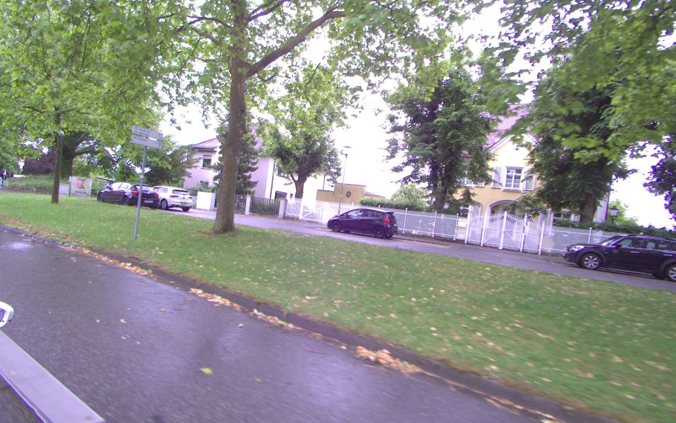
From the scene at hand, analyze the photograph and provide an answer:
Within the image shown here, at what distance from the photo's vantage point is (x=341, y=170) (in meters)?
27.7

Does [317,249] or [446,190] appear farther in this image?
[446,190]

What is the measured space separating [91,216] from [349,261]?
420 inches

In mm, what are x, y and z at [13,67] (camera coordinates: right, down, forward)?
(-7010, -3176, 7470)

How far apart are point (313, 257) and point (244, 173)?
93.2 ft

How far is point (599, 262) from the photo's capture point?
14102 millimetres

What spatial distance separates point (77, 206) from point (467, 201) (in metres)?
23.6

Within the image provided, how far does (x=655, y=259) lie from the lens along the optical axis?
13260 mm

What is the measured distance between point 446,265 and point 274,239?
519 centimetres

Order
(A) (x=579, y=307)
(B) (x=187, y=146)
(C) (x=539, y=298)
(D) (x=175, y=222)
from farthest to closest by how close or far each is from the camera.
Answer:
1. (B) (x=187, y=146)
2. (D) (x=175, y=222)
3. (C) (x=539, y=298)
4. (A) (x=579, y=307)

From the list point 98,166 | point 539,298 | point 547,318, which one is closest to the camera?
point 547,318

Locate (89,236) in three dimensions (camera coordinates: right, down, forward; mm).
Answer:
(-6660, 395, 9250)

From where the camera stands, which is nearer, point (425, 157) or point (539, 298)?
point (539, 298)

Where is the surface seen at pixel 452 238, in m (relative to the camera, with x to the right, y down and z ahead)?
(7.17, 1.09, 22.04)

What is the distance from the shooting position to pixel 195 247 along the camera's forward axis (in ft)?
29.4

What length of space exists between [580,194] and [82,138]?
139ft

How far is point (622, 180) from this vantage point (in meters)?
21.5

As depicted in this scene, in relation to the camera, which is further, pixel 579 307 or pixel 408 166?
pixel 408 166

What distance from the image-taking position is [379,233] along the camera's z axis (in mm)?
18489

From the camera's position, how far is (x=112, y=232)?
1030 cm

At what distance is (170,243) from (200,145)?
3623 cm

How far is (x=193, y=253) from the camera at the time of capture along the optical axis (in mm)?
8251

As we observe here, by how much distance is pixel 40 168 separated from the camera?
217 feet
